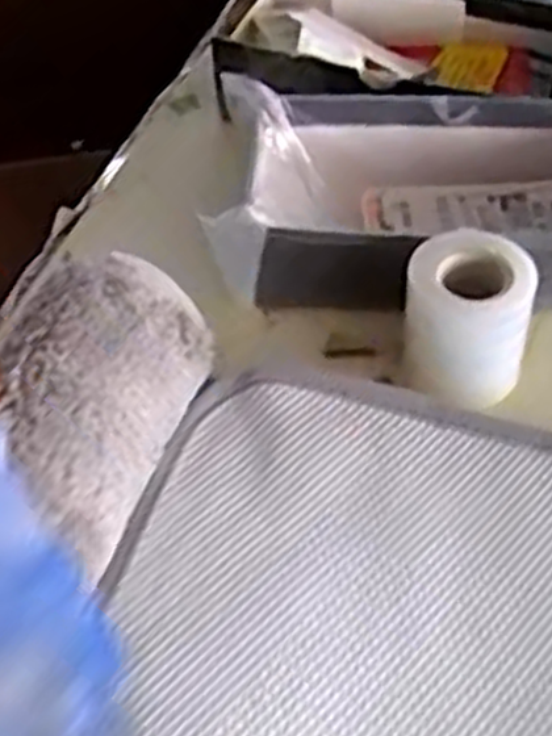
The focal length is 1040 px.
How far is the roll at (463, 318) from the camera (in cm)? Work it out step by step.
Opposite edges: (469, 227), (469, 407)
Physical size ~ 8.7 cm
Size in the image = 407 - 227 = 180 px
Distance from the camera = focal length * physical size / size in the image = 1040 * 8.7 / 180 = 50.3 cm
